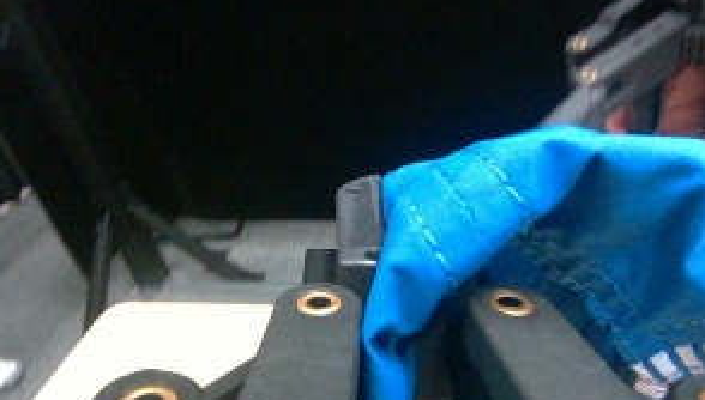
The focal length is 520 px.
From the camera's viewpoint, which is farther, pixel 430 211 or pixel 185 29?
pixel 185 29

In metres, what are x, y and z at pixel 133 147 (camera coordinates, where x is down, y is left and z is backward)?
(-0.152, 0.633, -1.479)

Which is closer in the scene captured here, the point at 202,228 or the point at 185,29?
the point at 185,29

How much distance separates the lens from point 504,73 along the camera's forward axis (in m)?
1.136

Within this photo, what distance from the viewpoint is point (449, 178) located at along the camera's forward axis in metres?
0.079

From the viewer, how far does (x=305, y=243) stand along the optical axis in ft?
5.303

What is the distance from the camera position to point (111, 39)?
1.319 m

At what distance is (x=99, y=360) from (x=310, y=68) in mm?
885

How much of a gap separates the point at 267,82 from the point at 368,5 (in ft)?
1.076

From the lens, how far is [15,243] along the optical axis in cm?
203.0

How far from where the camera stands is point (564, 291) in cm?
9.1

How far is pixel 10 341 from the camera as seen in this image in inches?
59.83

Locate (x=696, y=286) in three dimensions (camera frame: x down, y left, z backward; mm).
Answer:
(13, -52, -79)

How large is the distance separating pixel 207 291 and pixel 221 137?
47.1 centimetres

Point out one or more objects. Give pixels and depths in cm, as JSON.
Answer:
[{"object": "cloth", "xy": [593, 228], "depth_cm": 8.4}]

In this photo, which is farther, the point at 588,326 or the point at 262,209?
the point at 262,209

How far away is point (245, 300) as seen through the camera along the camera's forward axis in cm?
149.6
